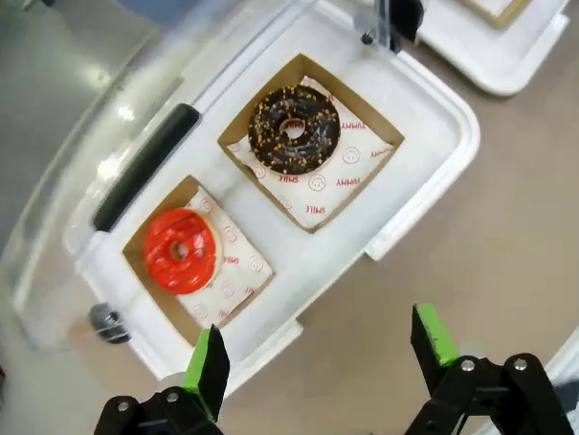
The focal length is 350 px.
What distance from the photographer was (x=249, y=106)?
0.35 meters

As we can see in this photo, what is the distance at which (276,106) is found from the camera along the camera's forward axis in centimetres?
33.1

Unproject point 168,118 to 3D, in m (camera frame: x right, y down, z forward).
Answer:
(-0.065, -0.053, 0.174)

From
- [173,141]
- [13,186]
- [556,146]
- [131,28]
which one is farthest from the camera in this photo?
[13,186]

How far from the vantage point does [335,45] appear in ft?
1.12

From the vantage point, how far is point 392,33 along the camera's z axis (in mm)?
290

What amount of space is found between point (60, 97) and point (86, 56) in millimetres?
272

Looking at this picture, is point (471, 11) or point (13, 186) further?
point (13, 186)

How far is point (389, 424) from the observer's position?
337 millimetres

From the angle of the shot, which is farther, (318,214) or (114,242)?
(114,242)

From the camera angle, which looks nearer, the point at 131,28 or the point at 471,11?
the point at 471,11

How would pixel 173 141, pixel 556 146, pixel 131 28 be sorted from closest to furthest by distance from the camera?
1. pixel 173 141
2. pixel 556 146
3. pixel 131 28

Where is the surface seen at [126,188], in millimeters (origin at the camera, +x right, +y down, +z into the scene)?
(-91, -16, 180)

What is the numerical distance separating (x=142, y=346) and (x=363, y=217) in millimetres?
299

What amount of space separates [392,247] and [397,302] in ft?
0.19

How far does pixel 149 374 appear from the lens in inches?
15.76

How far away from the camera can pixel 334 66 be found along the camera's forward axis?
1.128ft

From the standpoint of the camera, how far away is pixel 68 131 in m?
1.52

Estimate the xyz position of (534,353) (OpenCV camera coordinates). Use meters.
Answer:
(0.279, 0.153, 0.303)

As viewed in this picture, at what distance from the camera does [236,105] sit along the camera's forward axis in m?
0.38

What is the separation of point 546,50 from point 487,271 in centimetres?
26.2

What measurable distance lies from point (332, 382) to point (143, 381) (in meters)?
0.25

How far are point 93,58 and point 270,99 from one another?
1743 mm
